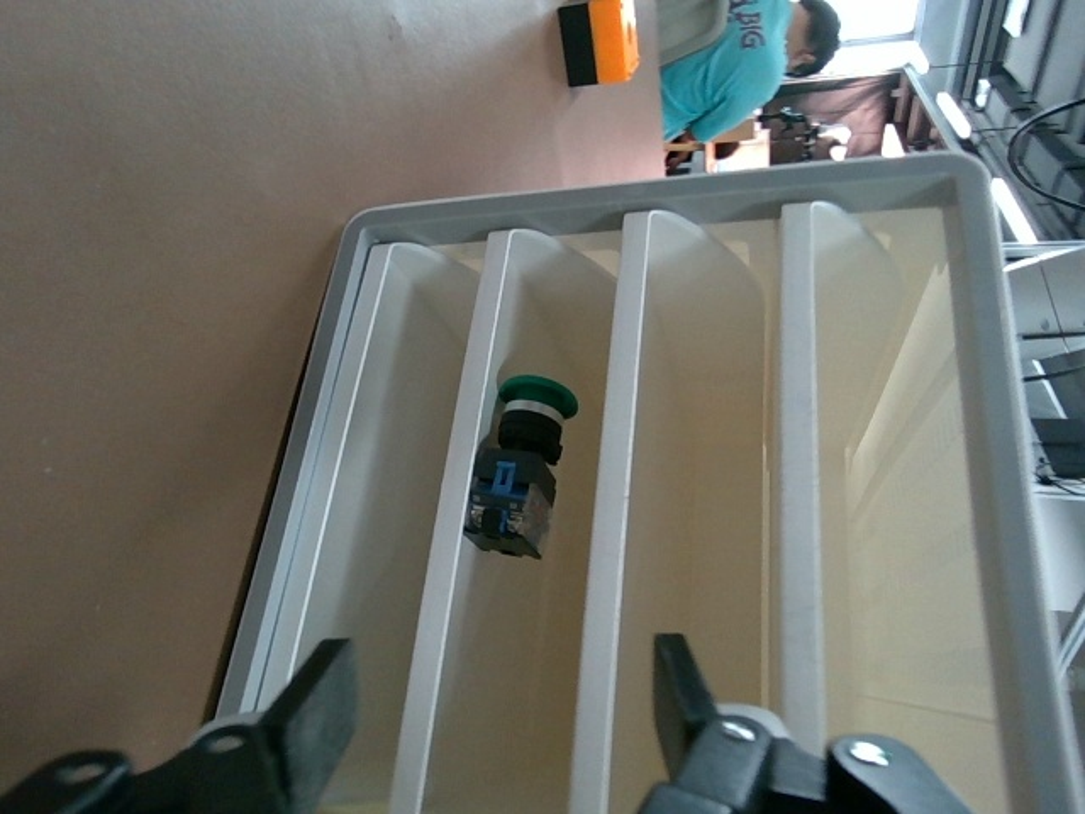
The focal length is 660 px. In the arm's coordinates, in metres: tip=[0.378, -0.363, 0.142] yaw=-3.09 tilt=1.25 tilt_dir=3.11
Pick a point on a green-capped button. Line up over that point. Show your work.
Green-capped button: pixel (519, 465)
Going straight down, the gripper lands at: (83, 590)
Offset right in the image ~ 0.114 m
Offset up in the image ~ 0.021 m
Image right, in the arm's axes = (cos(yaw), sin(yaw)) = (cos(-3.09), sin(-3.09)) = (-0.999, -0.052)
Image up, in the arm's axes = (-sin(yaw), cos(yaw)) = (0.052, -0.999)
Move = offset right * image right + offset up * image up = 0.114 * (-0.999, -0.052) + 0.021 * (0.052, -0.999) = (-0.113, -0.027) m
Target = tip + move = (0.378, -0.363) + (-0.113, -0.027) = (0.265, -0.390) m
Distance to move = sqrt((-0.113)**2 + (-0.027)**2) = 0.116 m
Lined up already (within 0.02 m)? 0.116 >= 0.02, so no
